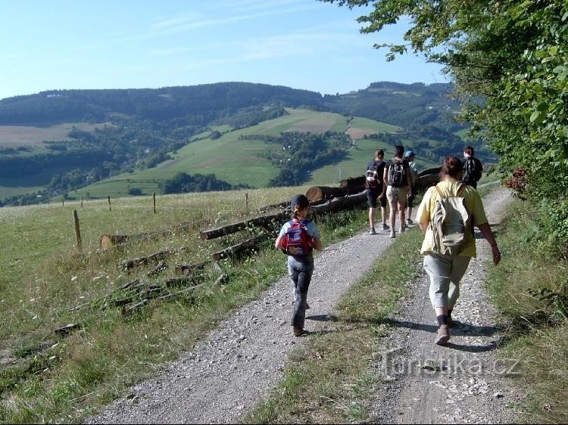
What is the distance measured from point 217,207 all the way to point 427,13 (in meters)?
12.6

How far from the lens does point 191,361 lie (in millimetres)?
5902

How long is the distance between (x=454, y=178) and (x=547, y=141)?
122cm

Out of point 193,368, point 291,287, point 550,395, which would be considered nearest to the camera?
point 550,395

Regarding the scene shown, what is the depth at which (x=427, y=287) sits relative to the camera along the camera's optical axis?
25.2ft

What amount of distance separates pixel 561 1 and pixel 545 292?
3451mm

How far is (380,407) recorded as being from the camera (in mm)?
4223

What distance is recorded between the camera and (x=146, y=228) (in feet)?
59.4

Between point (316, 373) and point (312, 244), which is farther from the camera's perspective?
point (312, 244)

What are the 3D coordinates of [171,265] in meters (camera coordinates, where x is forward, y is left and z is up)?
(11.35, 2.62, -1.24)

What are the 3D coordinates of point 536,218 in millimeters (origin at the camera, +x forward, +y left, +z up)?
(8555, -4433, -100)

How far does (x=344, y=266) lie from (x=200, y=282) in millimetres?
2904

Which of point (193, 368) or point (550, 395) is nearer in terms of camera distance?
point (550, 395)

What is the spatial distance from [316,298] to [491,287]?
2.63 m

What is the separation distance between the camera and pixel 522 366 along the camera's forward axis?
477 cm

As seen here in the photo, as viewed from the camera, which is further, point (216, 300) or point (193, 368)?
point (216, 300)

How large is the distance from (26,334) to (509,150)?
9917mm

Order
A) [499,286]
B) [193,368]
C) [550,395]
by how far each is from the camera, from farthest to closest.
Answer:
1. [499,286]
2. [193,368]
3. [550,395]

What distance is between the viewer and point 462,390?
175 inches

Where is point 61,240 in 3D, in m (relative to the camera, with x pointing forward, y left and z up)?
(19.89, 9.07, -1.13)

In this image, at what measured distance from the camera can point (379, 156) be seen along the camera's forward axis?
1158 centimetres

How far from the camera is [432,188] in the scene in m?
5.57

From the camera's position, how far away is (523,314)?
19.4 feet
